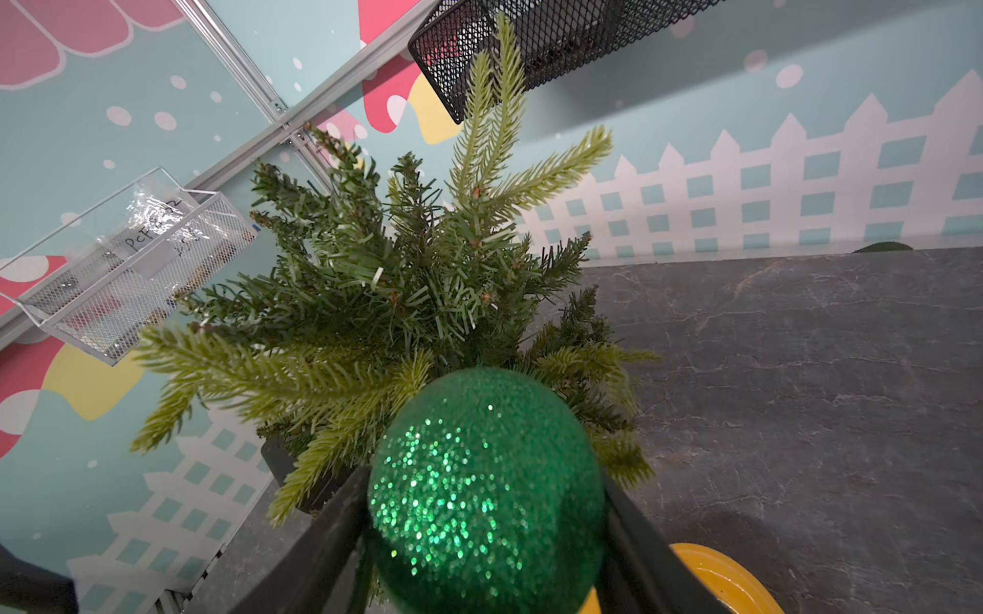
fingers-to-green bauble located at <486, 487> vertical offset, tool frame - Up: 2.3 centimeters
